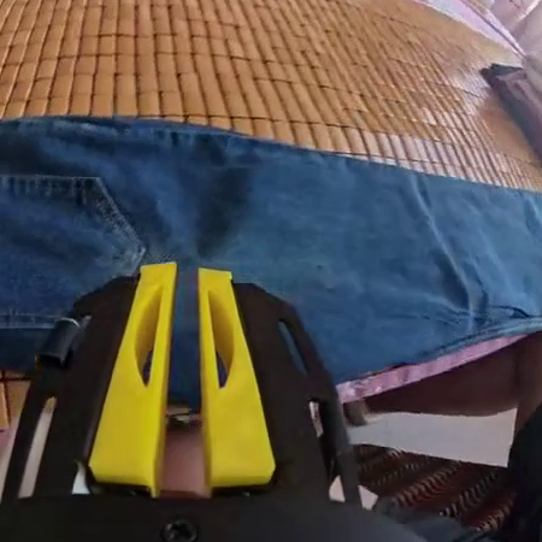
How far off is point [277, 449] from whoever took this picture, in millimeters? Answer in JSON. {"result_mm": 66}
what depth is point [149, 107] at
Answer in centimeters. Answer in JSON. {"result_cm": 31.0}
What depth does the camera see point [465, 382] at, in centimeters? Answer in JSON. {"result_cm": 60.9}
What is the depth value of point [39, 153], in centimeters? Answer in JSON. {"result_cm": 23.2}
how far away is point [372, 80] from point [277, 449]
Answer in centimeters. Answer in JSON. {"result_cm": 55.3}
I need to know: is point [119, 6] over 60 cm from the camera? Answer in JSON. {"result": false}
